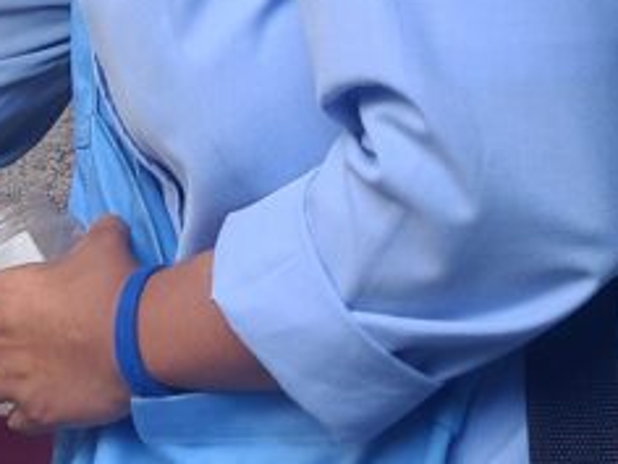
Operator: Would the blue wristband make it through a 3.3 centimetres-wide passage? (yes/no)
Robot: yes
